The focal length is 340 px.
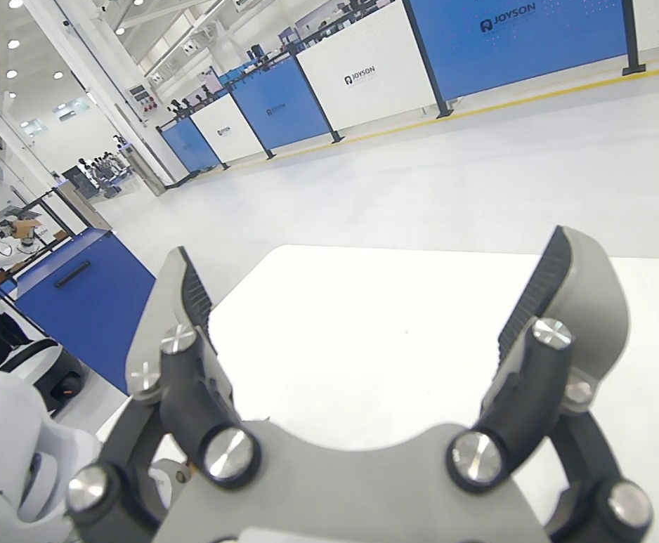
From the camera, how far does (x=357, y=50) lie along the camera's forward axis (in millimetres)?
3230

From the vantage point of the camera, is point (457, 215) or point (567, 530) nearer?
point (567, 530)

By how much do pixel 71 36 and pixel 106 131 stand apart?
2259mm

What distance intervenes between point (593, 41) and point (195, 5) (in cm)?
611.8

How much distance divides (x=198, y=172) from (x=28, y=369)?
491.2 cm

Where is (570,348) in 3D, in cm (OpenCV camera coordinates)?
(5.1, 1.6, 7.0)

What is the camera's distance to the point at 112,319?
1.443 meters

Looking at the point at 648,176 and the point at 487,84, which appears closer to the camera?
the point at 648,176

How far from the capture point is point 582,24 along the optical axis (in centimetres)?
205.3

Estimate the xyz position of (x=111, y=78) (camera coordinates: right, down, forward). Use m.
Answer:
(-3.093, -2.719, 4.511)

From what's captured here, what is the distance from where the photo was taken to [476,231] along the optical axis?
1.689 m

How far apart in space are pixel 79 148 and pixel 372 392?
7640 mm

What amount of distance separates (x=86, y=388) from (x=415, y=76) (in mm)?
3678

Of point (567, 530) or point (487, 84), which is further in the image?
point (487, 84)

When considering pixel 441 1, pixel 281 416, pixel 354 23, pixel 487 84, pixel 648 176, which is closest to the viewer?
pixel 281 416

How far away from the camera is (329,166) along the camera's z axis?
358.5 cm

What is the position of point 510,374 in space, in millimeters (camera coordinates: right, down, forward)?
(39, 22, 72)

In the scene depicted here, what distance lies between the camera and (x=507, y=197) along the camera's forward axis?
1.774m

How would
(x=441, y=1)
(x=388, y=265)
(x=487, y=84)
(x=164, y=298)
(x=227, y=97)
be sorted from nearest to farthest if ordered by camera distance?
(x=164, y=298)
(x=388, y=265)
(x=441, y=1)
(x=487, y=84)
(x=227, y=97)

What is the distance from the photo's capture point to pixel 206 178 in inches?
233.87

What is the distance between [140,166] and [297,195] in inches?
156.57

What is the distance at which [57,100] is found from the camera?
5654mm

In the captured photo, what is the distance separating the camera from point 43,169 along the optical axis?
554.3 centimetres
